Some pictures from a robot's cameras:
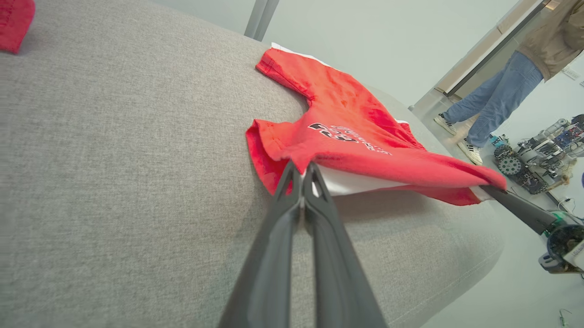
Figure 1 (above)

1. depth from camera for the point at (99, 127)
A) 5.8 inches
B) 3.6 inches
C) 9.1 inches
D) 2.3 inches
A)
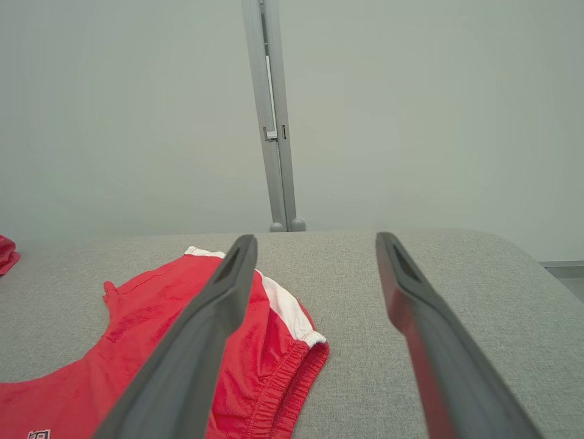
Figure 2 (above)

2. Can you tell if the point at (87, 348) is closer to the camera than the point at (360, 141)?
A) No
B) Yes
B)
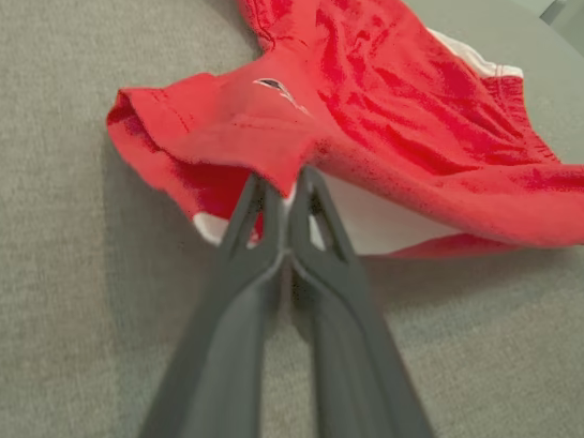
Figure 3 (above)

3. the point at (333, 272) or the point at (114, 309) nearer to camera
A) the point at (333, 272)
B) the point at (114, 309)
A)
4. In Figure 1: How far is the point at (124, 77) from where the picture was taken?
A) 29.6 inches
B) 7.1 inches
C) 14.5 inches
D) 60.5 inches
B)
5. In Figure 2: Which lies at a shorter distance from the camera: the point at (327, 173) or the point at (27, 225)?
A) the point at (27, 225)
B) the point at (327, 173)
B)
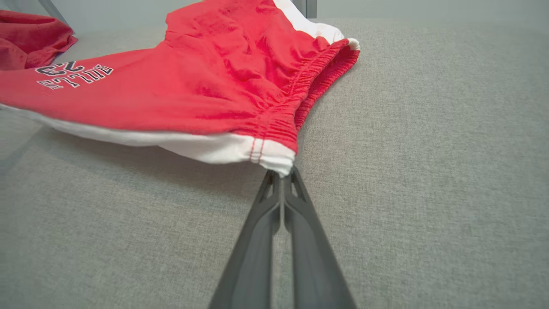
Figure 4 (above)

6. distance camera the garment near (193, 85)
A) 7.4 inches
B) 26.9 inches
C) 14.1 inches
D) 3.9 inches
A)
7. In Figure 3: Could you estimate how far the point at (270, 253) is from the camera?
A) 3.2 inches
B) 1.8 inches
A)
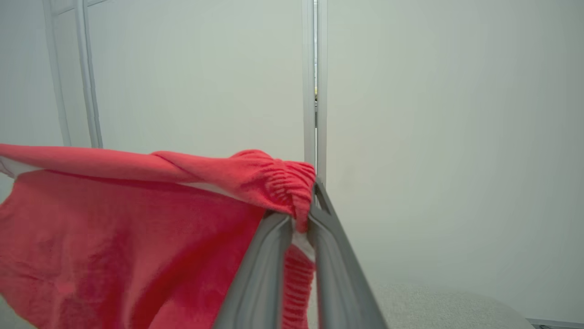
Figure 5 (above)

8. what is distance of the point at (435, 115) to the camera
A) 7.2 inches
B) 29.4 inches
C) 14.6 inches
C)
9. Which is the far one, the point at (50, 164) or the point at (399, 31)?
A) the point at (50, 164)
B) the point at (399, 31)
B)
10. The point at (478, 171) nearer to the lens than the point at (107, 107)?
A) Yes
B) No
A)
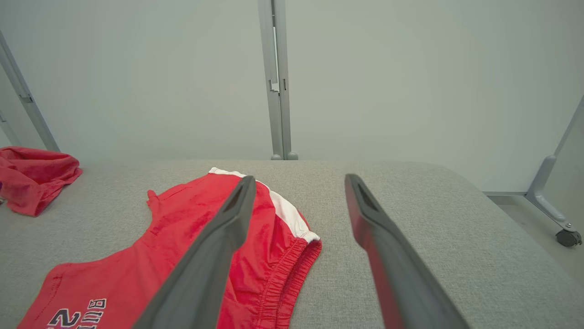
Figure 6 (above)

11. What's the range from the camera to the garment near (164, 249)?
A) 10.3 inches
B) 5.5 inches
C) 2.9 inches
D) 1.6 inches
A)
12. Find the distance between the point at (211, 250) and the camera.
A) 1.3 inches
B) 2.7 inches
B)
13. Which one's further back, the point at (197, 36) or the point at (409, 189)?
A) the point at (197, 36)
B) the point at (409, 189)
A)
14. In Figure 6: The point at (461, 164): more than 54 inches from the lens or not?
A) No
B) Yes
A)
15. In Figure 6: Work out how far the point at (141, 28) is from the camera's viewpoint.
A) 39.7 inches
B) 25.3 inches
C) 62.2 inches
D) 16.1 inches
B)
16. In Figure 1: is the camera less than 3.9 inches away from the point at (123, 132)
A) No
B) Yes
A)
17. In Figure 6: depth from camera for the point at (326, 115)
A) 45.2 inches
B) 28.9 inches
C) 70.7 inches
B)
